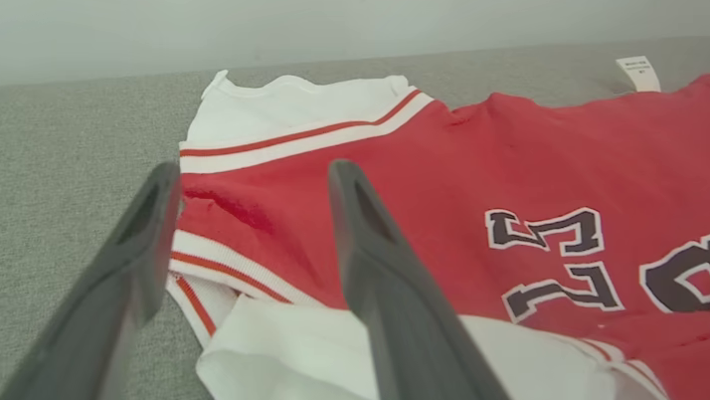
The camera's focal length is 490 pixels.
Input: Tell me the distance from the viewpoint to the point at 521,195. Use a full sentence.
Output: From where the picture was taken, the point at 521,195 is about 297 millimeters away.
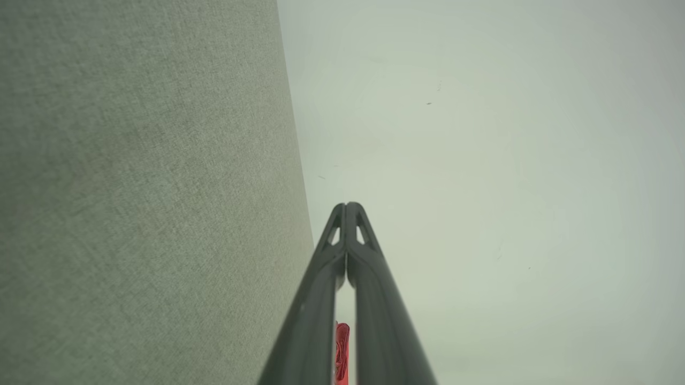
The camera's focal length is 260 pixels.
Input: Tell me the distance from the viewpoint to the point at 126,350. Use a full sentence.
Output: From where the picture was taken, the point at 126,350 is about 146 millimeters away.
